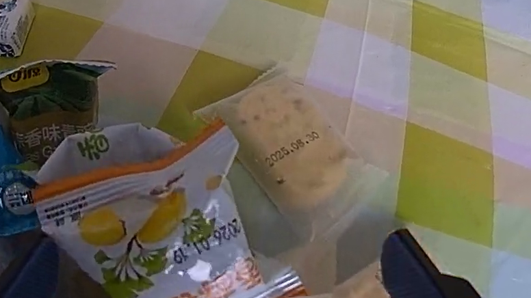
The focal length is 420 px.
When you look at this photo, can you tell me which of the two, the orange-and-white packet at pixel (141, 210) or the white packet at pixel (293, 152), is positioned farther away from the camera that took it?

The white packet

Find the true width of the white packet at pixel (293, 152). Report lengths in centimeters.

Around 3.9 cm

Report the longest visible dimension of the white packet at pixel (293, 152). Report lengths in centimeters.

Around 7.3 cm

